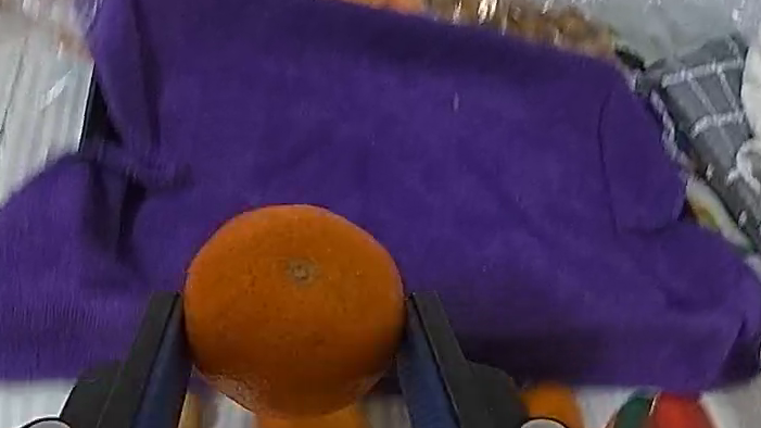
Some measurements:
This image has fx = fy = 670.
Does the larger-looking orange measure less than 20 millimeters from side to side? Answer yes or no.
no
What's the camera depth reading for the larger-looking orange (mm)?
105 millimeters
